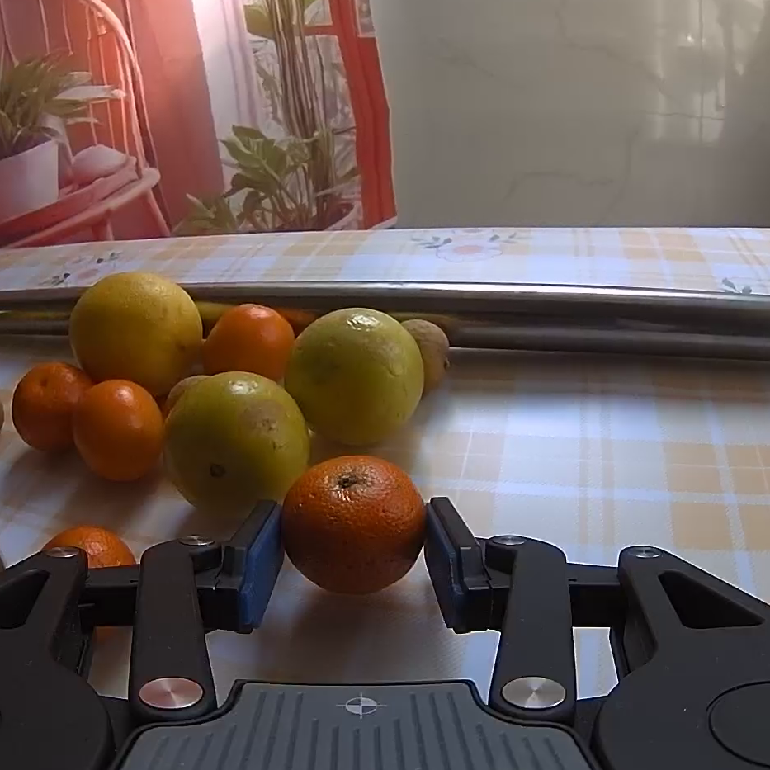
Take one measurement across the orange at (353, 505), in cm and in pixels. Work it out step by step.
Real size ≈ 3.0 cm
Endpoints: (353, 455), (353, 593)
Size in the image = 593 − 455 = 138 px
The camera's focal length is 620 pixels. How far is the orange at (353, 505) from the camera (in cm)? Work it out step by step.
Depth = focal length × real size / size in the image = 620 × 3.0 / 138 = 13.5 cm
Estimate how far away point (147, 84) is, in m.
0.78
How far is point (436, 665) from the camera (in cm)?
14.1
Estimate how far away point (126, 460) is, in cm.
20.5
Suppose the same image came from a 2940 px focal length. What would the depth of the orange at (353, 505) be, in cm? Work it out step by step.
Depth = focal length × real size / size in the image = 2940 × 3.0 / 138 = 63.9 cm
